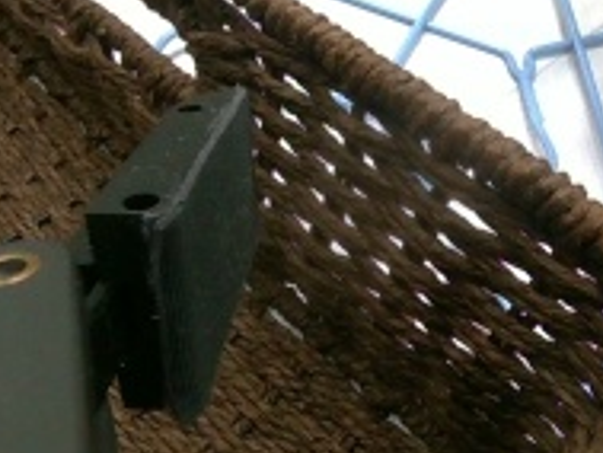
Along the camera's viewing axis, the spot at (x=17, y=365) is 66 millimetres out.
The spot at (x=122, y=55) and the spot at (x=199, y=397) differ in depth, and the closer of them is the spot at (x=199, y=397).
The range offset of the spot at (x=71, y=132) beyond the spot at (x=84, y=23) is 41 millimetres.
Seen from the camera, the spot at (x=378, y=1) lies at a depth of 350 millimetres.
